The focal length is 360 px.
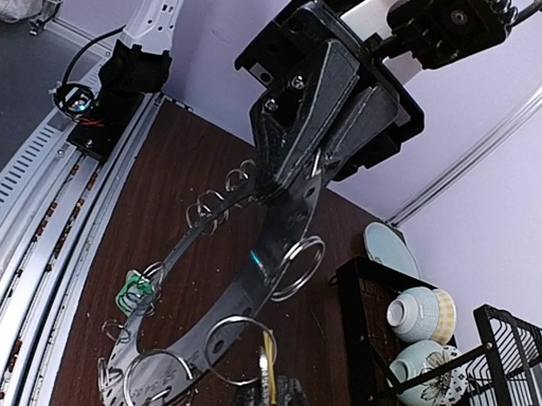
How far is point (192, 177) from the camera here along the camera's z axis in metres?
0.58

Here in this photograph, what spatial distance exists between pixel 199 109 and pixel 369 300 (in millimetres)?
528

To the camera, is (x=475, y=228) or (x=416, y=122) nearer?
(x=416, y=122)

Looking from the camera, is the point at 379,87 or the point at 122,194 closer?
the point at 379,87

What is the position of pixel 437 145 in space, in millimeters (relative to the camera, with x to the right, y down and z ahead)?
(419, -144, 830)

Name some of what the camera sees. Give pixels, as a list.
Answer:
- split ring [239,350]
- green-tagged key [138,291]

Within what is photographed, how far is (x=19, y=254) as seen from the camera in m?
0.33

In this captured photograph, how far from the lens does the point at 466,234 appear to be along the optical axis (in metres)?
0.78

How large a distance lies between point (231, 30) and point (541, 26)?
69.8cm

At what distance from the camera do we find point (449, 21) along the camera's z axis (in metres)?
0.12

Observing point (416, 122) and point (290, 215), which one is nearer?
point (290, 215)

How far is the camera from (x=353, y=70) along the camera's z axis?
0.504ft

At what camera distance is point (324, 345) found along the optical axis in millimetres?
528

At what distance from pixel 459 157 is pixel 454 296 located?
366 mm

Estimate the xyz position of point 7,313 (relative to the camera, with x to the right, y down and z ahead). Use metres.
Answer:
(-0.266, 0.113, 0.284)

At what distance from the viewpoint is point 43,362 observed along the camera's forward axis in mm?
283

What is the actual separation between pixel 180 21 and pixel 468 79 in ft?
2.08

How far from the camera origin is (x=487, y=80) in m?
0.70
